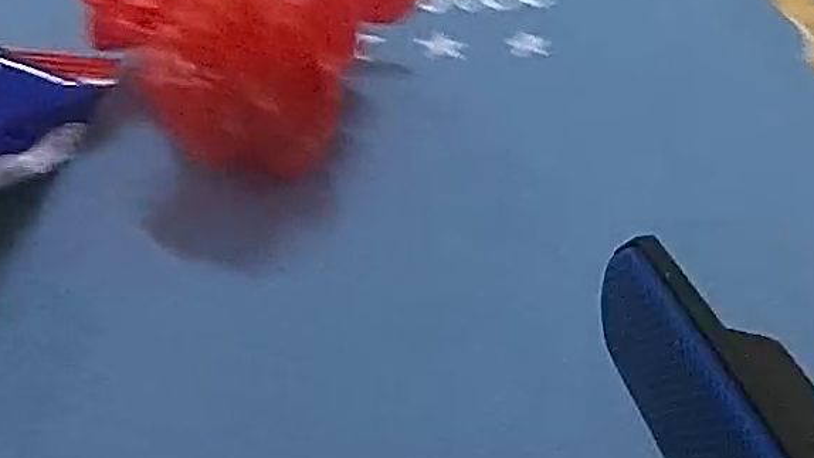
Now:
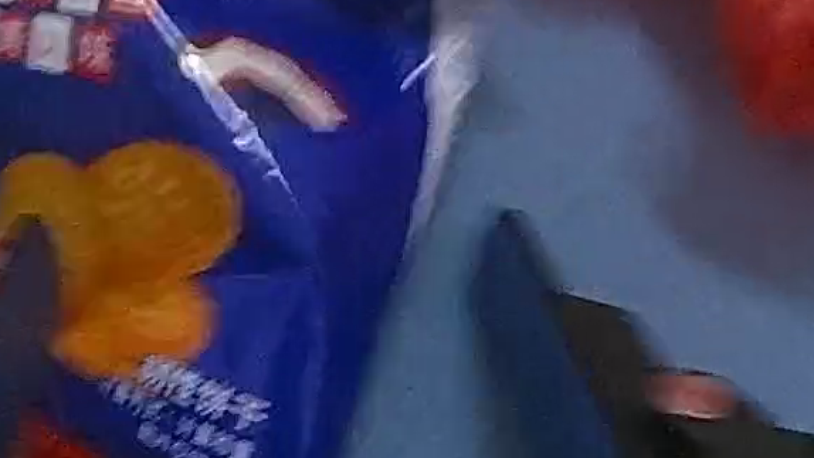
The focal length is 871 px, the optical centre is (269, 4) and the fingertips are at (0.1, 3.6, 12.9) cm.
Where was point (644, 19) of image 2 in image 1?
[157, 114]
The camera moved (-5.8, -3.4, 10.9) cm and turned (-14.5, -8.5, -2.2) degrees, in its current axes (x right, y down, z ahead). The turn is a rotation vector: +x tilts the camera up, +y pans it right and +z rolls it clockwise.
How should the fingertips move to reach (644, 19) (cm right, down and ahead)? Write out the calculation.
Same point in image 1: (157, 114)
Lens distortion: large, but it has little effect on this depth
Without the rotation = (157, 114) rotated by (14.5, 8.5, 2.2) degrees = (288, -110)
Disparity in x = 288 − 644 = -356 px
Pixels from centre = 288 − 269 = 19 px
Depth = (focal length × move right − pixels from centre × move ahead) ÷ disparity = (871 × (-5.8) − 19 × 10.9) ÷ (-356) = (-5051.8 − 207.1) ÷ (-356) = -5258.9 ÷ (-356) = 14.8 cm
Right of the camera ≈ 6.8 cm
Down from the camera ≈ 0.3 cm
Offset = (right, down, depth) − fingertips = (6.8, 0.3, 14.8) − (0.1, 3.6, 12.9) = (6.7, -3.3, 1.9) cm
Between the fingers? no
